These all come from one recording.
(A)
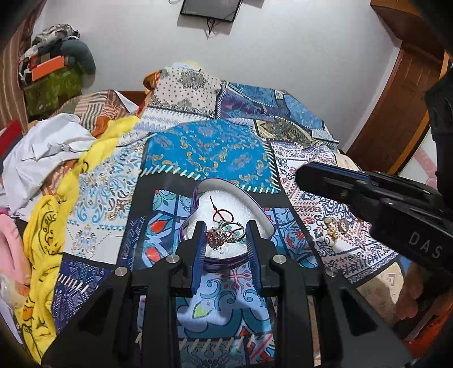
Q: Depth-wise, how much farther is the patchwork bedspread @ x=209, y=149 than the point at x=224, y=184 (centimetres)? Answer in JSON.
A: {"result_cm": 8}
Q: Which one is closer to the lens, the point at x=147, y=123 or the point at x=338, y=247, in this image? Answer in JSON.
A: {"result": "point at x=338, y=247"}
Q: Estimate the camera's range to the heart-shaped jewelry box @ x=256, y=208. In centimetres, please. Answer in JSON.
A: {"result_cm": 20}
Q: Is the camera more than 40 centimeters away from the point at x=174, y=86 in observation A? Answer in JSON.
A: {"result": true}
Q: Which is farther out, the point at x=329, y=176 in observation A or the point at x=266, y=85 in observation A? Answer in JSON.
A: {"result": "point at x=266, y=85 in observation A"}
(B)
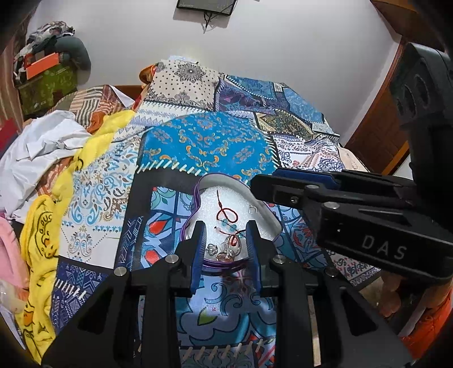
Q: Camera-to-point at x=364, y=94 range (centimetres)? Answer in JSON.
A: {"result_cm": 142}
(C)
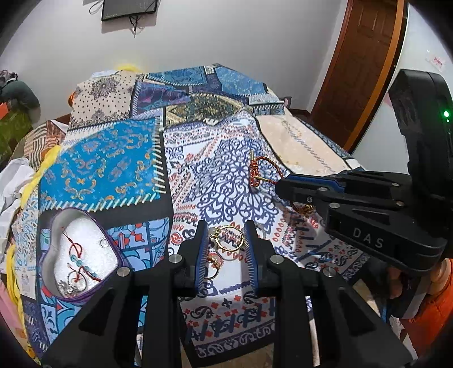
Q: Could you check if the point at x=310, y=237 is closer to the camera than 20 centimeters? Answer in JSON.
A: {"result": true}
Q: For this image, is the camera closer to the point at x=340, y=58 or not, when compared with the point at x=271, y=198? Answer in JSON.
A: {"result": false}
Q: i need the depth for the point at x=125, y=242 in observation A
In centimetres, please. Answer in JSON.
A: {"result_cm": 16}
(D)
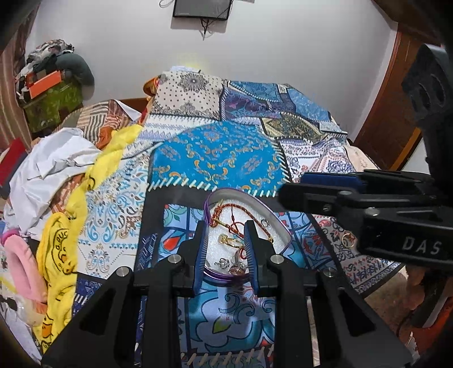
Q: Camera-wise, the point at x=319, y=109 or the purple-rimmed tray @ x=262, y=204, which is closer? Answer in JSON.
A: {"result": "purple-rimmed tray @ x=262, y=204"}
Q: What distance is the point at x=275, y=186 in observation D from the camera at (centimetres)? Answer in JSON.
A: {"result_cm": 26}
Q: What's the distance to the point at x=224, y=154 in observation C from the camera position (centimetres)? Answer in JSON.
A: {"result_cm": 21}
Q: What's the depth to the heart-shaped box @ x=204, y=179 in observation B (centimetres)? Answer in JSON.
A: {"result_cm": 18}
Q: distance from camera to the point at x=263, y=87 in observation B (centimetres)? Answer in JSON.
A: {"result_cm": 74}
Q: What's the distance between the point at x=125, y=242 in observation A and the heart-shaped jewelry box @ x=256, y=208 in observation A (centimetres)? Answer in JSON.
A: {"result_cm": 16}
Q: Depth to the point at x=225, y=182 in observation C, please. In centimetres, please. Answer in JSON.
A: {"result_cm": 18}
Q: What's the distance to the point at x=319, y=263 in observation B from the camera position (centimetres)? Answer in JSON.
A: {"result_cm": 14}
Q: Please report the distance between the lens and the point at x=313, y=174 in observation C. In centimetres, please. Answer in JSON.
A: {"result_cm": 23}
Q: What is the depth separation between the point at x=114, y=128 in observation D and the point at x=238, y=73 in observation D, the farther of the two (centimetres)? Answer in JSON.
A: {"result_cm": 57}
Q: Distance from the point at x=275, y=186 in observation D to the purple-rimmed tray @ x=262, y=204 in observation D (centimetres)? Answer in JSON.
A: {"result_cm": 8}
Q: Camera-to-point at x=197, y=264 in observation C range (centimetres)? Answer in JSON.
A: {"result_cm": 8}
